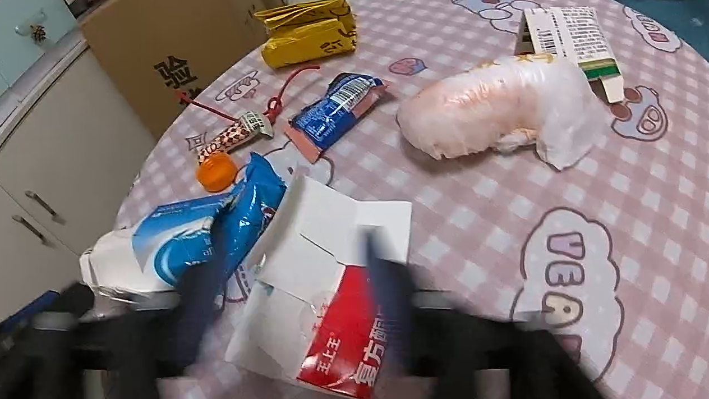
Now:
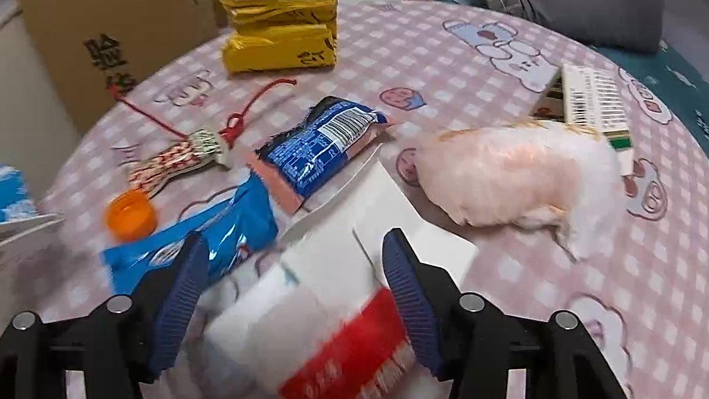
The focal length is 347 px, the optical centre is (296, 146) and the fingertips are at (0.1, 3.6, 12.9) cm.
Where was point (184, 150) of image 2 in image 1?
[236, 128]
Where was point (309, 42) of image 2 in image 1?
[327, 34]
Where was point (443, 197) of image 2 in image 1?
[420, 141]
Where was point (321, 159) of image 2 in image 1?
[332, 119]
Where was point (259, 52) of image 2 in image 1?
[289, 49]
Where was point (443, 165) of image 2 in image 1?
[412, 117]
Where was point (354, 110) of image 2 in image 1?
[357, 80]
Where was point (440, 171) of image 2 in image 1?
[410, 122]
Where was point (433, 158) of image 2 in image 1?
[405, 112]
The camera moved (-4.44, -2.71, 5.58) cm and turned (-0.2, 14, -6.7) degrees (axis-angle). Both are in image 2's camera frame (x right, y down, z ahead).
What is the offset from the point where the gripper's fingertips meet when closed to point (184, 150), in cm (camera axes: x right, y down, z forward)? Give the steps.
Same point in image 1: (236, 128)
Lens distortion: too large to triangulate
Estimated depth ~ 20.2 cm
Right of the camera ~ -6.8 cm
Down from the camera ~ 0.2 cm
Offset = (right, down, depth) - fingertips = (-6.8, 0.2, 20.2) - (0.1, 3.6, 12.9) = (-6.9, -3.4, 7.3) cm
Between the fingers? no
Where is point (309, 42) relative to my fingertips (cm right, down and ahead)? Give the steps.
Same point in image 1: (327, 34)
Lens distortion: small
Without the rotation = (327, 34) rotated by (0.2, -14, 6.7) degrees = (255, 32)
Parallax in x = 255 - 309 = -54 px
Pixels from centre = 255 - 296 = -41 px
Depth = (focal length * move right - pixels from centre * move ahead) / parallax = (347 * (-4.44) - (-41) * 5.58) / (-54) = (-1540.68 - (-228.78)) / (-54) = -1311.9 / (-54) = 24.3 cm
Right of the camera ~ 1.0 cm
Down from the camera ~ -7.6 cm
Offset = (right, down, depth) - fingertips = (1.0, -7.6, 24.3) - (0.1, 3.6, 12.9) = (0.9, -11.2, 11.4) cm
Between the fingers? no
